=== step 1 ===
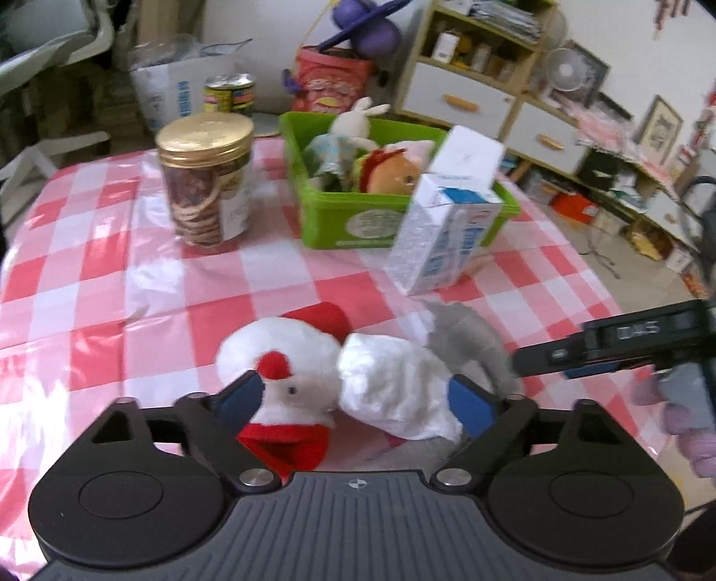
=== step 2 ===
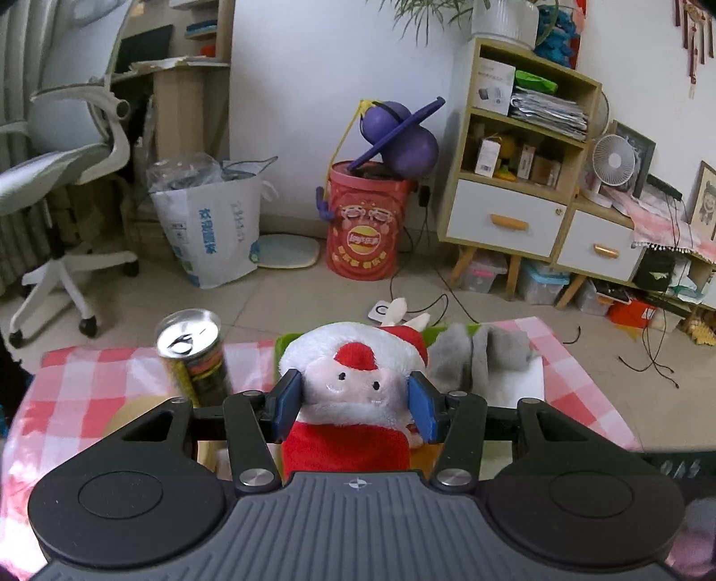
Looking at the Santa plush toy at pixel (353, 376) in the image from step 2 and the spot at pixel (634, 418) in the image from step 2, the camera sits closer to the Santa plush toy at pixel (353, 376) in the image from step 2.
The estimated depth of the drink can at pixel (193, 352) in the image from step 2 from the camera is 21.0 cm.
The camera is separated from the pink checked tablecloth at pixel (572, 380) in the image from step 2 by 39.1 cm.
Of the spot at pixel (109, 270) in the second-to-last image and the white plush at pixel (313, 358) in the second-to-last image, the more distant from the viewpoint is the spot at pixel (109, 270) in the second-to-last image.
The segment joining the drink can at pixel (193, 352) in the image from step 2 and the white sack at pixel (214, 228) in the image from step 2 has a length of 80.8 cm.
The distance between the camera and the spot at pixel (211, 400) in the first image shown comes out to 9.6 cm.
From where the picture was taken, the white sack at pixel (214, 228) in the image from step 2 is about 91.3 cm away.
